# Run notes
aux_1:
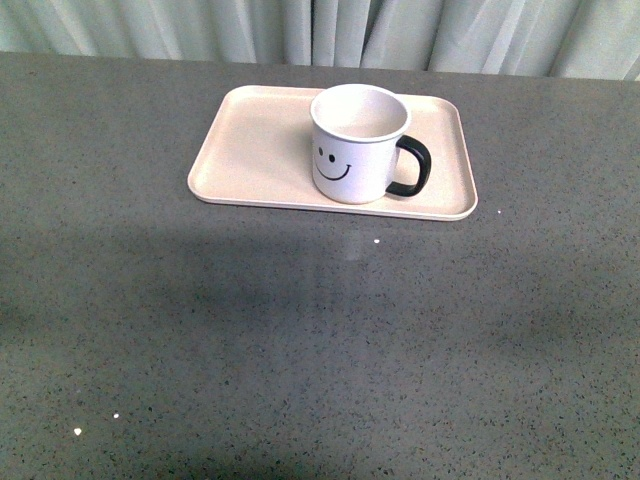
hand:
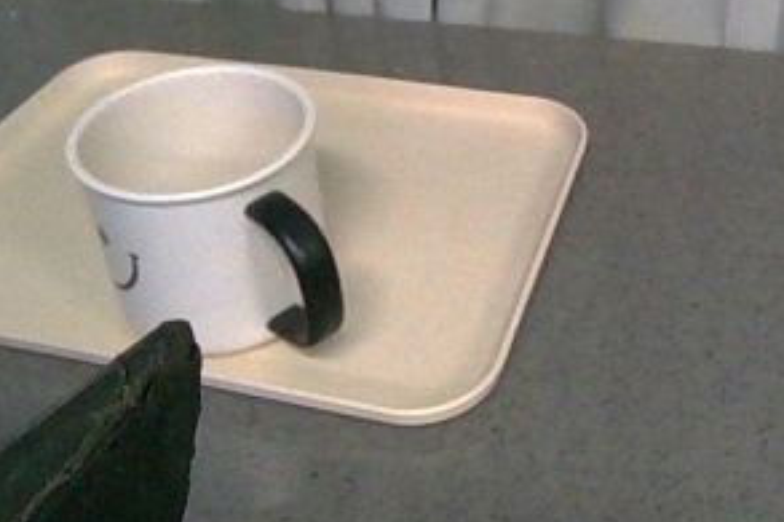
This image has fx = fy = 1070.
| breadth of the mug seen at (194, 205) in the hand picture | 3.3 inches |
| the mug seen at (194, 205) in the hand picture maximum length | 4.7 inches |
